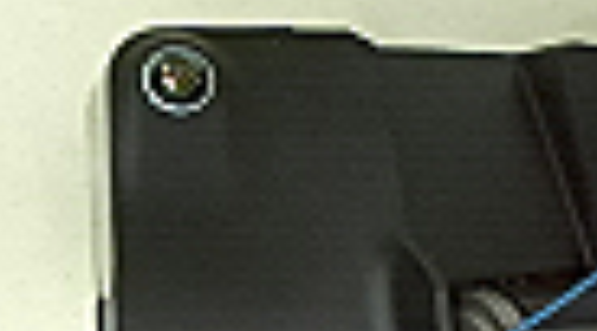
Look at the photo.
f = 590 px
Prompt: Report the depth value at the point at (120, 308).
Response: 16.3 in

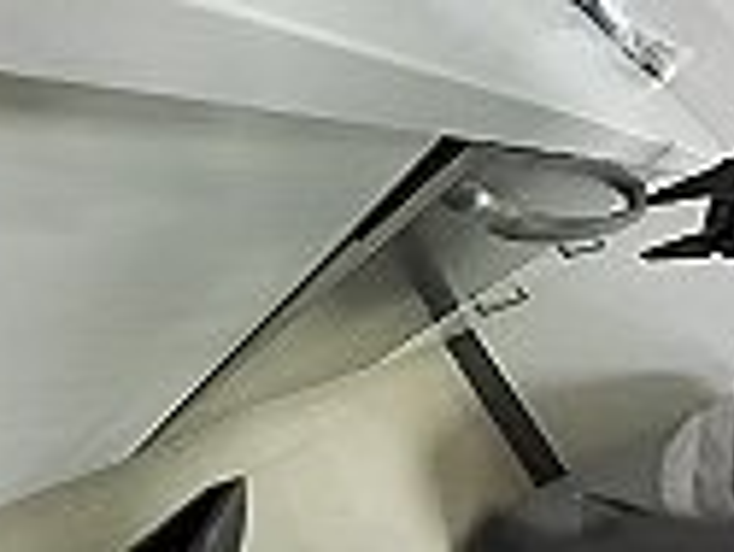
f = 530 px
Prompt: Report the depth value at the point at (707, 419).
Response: 43.3 in

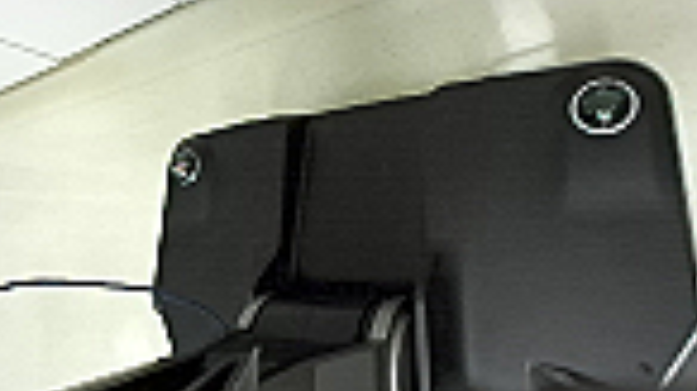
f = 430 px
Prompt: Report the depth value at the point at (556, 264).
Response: 16.3 in

